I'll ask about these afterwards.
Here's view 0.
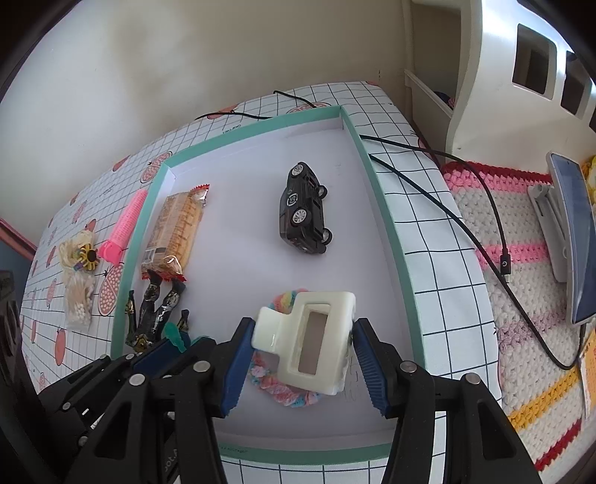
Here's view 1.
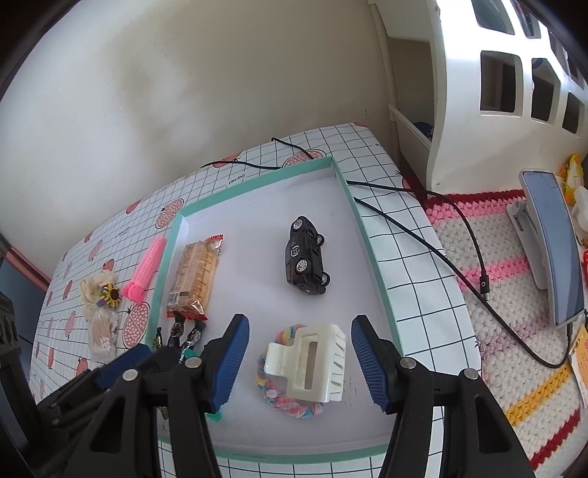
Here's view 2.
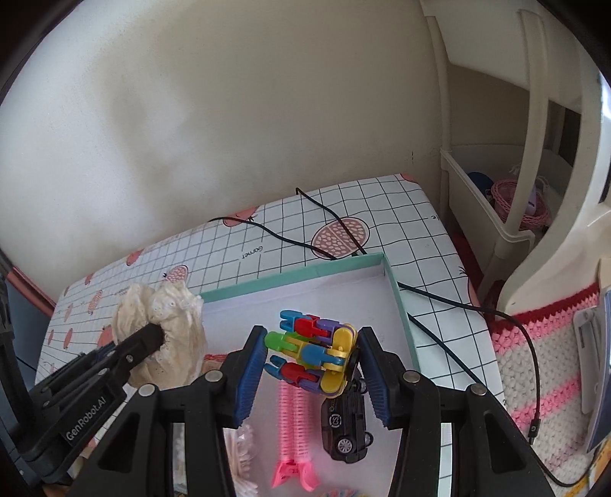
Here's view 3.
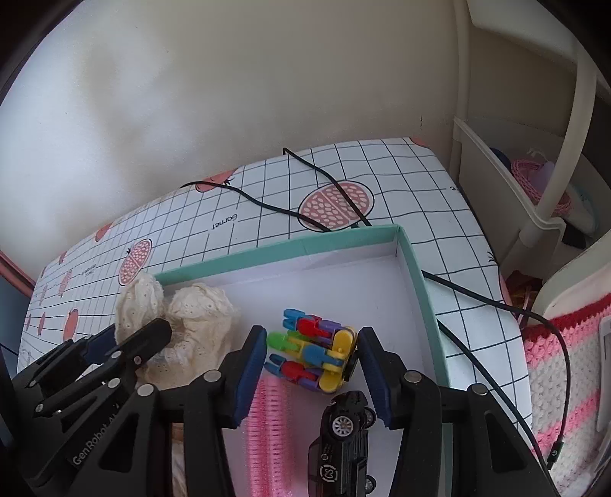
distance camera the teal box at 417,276 around 12.1 cm
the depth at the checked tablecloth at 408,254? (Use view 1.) around 19.4 cm
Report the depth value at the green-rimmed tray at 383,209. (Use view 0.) around 14.3 cm
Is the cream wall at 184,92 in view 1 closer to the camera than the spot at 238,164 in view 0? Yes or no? no
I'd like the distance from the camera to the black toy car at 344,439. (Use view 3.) around 8.3 cm
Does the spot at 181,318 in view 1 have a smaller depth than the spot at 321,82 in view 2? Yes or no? yes
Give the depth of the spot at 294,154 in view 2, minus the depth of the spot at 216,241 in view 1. 11.2 cm
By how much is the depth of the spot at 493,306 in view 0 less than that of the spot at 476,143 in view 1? 2.4 cm
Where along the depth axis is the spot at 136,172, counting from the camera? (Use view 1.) around 47.0 cm
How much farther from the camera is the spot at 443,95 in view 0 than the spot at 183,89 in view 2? 4.0 cm
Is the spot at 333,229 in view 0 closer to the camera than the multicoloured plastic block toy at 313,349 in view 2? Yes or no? no
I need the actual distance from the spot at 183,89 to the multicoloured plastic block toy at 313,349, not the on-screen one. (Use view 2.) around 40.5 cm
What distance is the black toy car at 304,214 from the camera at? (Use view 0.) around 13.9 cm
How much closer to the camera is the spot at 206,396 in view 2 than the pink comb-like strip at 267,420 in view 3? 4.0 cm
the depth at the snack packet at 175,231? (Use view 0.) around 17.8 cm
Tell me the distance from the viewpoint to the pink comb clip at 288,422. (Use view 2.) around 14.3 cm
